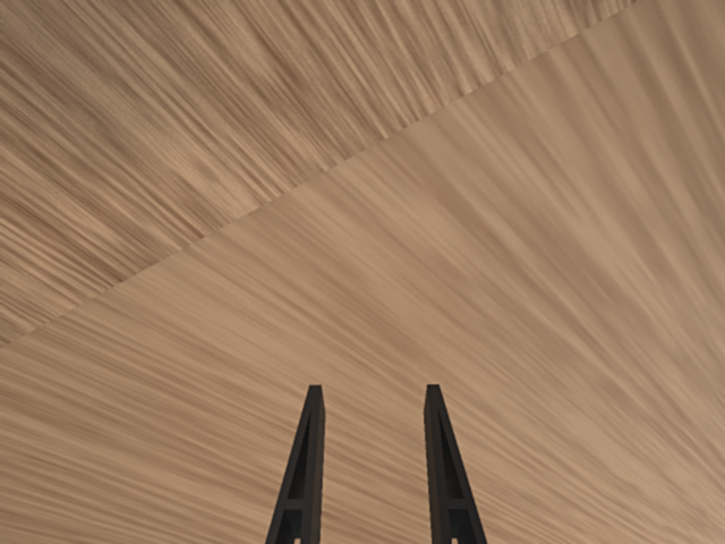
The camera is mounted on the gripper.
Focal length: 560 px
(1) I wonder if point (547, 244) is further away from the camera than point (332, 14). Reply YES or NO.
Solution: YES.
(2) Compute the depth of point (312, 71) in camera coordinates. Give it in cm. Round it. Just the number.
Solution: 15
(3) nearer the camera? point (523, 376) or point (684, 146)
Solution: point (684, 146)
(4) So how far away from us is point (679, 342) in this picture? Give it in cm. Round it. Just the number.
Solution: 24
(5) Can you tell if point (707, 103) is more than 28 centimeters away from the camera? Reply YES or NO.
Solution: NO.
